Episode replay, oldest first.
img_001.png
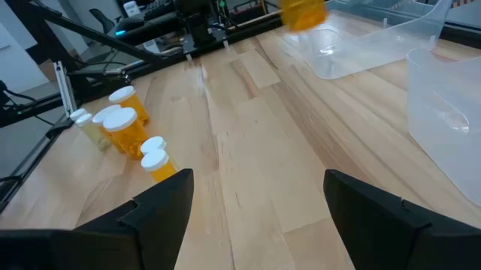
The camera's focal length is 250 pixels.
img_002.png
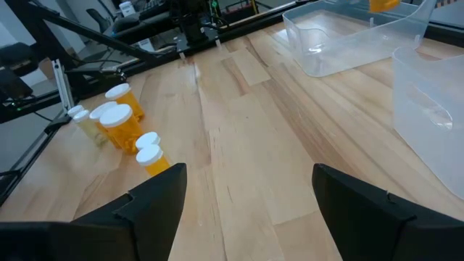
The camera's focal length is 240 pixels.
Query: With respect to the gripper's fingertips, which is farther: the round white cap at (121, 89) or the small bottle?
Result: round white cap
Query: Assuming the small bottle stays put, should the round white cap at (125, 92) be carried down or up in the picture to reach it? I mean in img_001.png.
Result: down
